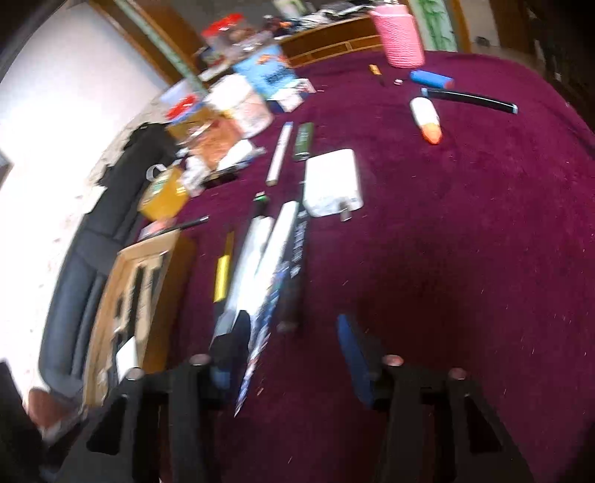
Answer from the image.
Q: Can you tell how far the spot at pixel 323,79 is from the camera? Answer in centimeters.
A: 38.3 cm or so.
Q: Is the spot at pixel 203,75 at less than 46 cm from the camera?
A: No
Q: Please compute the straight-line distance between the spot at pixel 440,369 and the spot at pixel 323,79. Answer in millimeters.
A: That's roughly 532 mm.
